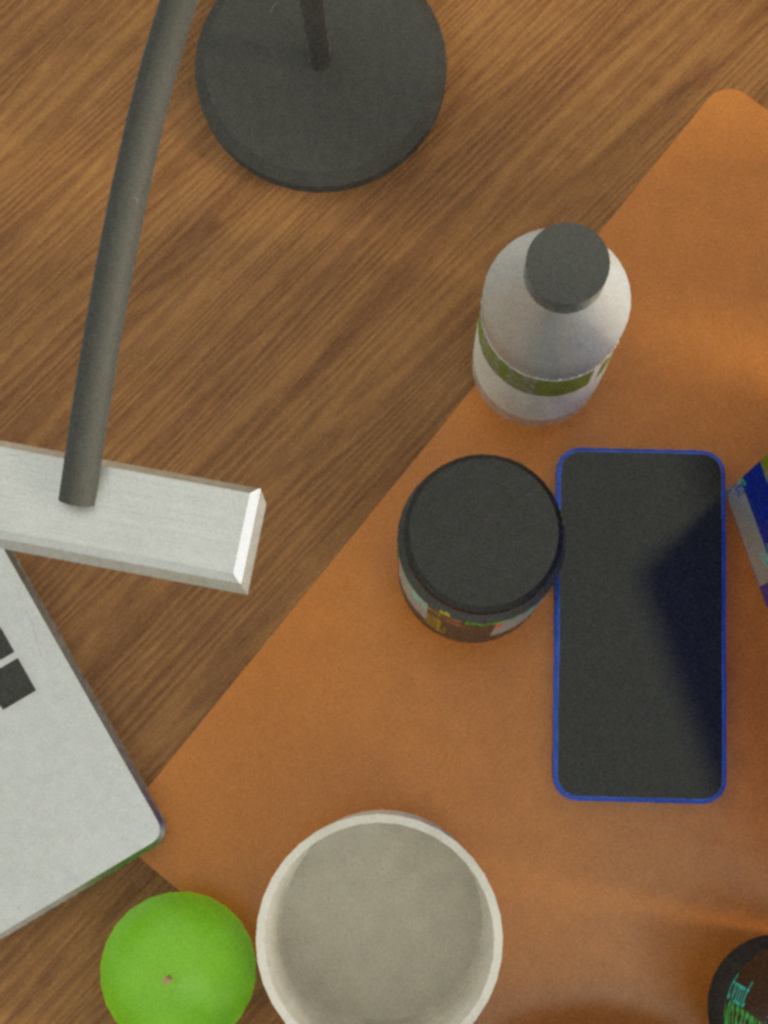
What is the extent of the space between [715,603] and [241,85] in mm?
307

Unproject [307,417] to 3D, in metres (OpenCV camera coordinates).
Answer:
(-0.034, -0.041, 0.776)

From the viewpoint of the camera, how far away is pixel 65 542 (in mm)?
448

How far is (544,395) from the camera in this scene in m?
0.710

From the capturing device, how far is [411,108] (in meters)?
0.778

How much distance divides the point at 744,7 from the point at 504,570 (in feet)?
1.049

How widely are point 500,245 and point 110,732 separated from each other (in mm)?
273

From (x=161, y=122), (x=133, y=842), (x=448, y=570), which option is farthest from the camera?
(x=133, y=842)

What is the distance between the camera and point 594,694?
0.747m

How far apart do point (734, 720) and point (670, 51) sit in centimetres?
30.2

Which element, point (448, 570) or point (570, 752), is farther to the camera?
point (570, 752)

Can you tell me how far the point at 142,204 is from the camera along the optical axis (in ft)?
1.449

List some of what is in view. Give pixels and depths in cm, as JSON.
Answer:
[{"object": "bottle", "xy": [548, 324], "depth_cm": 64.7}]

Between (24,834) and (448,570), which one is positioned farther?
(24,834)

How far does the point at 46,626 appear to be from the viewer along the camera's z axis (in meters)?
0.750

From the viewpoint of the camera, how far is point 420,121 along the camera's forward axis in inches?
30.63

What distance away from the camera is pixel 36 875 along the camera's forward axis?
2.409 ft

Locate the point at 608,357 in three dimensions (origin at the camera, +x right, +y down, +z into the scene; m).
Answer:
(0.087, -0.060, 0.688)
